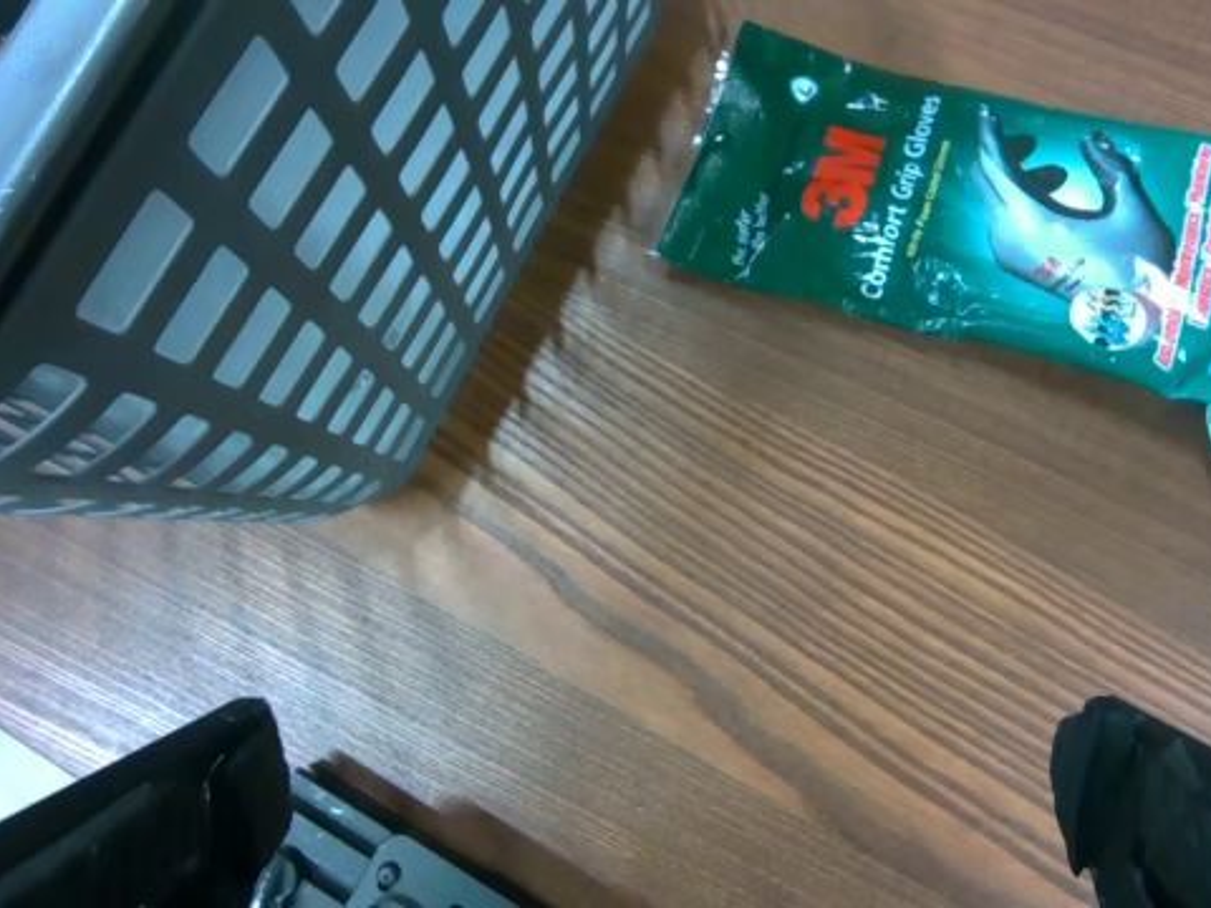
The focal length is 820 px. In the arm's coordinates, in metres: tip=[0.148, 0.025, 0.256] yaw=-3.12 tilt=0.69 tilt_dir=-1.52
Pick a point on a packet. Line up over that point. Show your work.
Packet: pixel (1121, 248)
Spot straight below the gripper: (695, 678)
Offset right in the picture ≈ 0.194 m
Offset up in the picture ≈ 0.191 m
Picture right, in the arm's axes = (cos(yaw), sin(yaw)) = (cos(-3.12), sin(-3.12)) = (-1.000, -0.022)
Picture up, in the arm's axes = (-sin(yaw), cos(yaw)) = (0.022, -1.000)
Move = offset right * picture right + offset up * picture up = 0.194 * (-1.000, -0.022) + 0.191 * (0.022, -1.000) = (-0.190, -0.195) m
Goal = tip + move = (0.148, 0.025) + (-0.190, -0.195) = (-0.042, -0.170) m
Length of the move = sqrt((-0.190)^2 + (-0.195)^2) = 0.272 m
Already lined up (within 0.02 m)? 0.272 >= 0.02, so no
